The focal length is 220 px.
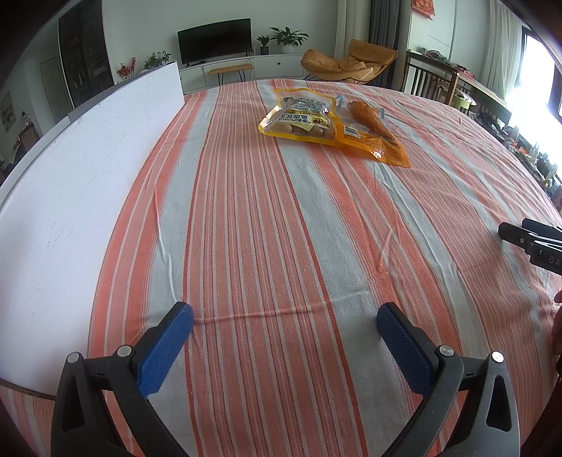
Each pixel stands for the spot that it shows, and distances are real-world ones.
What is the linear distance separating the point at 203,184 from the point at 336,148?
0.14 m

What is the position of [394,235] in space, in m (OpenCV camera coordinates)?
(0.082, -0.004, 0.145)

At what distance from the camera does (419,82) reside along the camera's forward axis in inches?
56.34

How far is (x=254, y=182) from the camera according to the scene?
0.18m

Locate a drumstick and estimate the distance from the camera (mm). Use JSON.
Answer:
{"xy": [369, 123], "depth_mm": 237}

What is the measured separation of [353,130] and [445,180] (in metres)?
0.12

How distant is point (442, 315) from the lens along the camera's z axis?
0.352ft

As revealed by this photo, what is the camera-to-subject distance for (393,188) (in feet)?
0.58

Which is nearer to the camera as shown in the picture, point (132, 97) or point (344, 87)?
point (132, 97)

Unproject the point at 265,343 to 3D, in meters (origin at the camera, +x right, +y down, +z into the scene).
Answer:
(-0.010, 0.053, 0.104)

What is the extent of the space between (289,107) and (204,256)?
201 mm

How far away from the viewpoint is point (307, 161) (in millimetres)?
197

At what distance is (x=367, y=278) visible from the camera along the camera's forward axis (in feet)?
0.41

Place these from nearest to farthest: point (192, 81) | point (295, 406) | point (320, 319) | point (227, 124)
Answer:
1. point (295, 406)
2. point (320, 319)
3. point (227, 124)
4. point (192, 81)

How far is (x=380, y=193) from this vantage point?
0.564 feet

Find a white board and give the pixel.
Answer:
[70, 196]

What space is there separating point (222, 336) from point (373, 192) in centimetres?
15.9

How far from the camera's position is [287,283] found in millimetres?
125

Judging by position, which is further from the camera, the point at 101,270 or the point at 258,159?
the point at 258,159

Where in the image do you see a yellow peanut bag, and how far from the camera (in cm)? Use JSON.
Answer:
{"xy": [299, 119], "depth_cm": 20.9}
